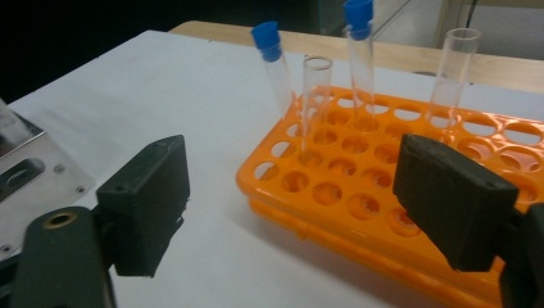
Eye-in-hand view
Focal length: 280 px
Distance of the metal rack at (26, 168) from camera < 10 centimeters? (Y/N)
N
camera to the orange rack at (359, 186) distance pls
16.7 centimeters
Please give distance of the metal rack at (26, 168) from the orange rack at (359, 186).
27.7 centimeters
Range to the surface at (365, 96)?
19.0 centimeters
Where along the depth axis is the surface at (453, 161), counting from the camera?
7.7 centimeters
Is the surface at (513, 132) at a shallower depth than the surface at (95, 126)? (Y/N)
Y
